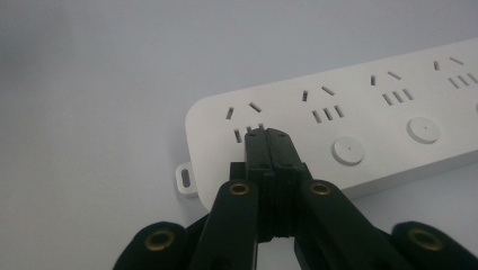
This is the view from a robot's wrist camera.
Question: Please tell me the depth of the power strip as seen from the camera. A rough figure will do.
Answer: about 127 millimetres

Question: What's the depth of the round button seen at 347,149 in this frame? A rough figure will do.
Answer: about 116 millimetres

Question: From this photo, how wide is the round button seen at 347,149? A rough figure will do.
Answer: about 14 millimetres

